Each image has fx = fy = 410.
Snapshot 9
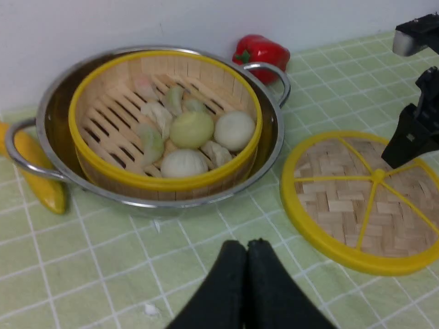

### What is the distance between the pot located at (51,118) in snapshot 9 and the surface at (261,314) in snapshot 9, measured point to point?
The straight-line distance between the pot located at (51,118) in snapshot 9 and the surface at (261,314) in snapshot 9 is 42.8 cm.

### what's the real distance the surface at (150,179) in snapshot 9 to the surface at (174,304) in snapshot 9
In the real scene, the surface at (150,179) in snapshot 9 and the surface at (174,304) in snapshot 9 are separated by 12.4 cm, point to point.

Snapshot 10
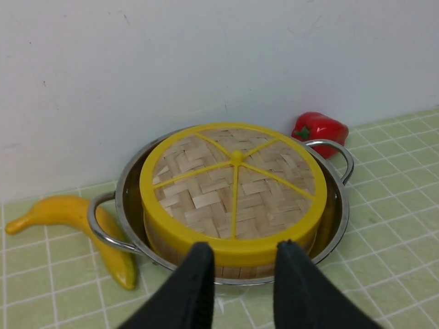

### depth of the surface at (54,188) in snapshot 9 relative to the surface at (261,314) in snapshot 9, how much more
Taking the surface at (261,314) in snapshot 9 as the reference, the surface at (54,188) in snapshot 9 is farther away by 36.4 cm.

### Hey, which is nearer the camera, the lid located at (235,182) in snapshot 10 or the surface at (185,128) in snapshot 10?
Of the lid located at (235,182) in snapshot 10 and the surface at (185,128) in snapshot 10, the one in front from the camera's view is the lid located at (235,182) in snapshot 10.

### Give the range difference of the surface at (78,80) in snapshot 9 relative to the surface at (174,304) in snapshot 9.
Relative to the camera, the surface at (78,80) in snapshot 9 is deeper than the surface at (174,304) in snapshot 9 by 10.3 cm.

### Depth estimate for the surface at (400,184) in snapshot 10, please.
The surface at (400,184) in snapshot 10 sits 63.0 cm from the camera.

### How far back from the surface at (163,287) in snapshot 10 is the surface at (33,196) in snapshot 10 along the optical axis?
The surface at (33,196) in snapshot 10 sits deeper in the scene than the surface at (163,287) in snapshot 10, by 48.2 cm.

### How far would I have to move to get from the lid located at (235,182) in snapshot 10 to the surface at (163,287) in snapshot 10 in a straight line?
The direct distance between the lid located at (235,182) in snapshot 10 and the surface at (163,287) in snapshot 10 works out to 36.1 cm.

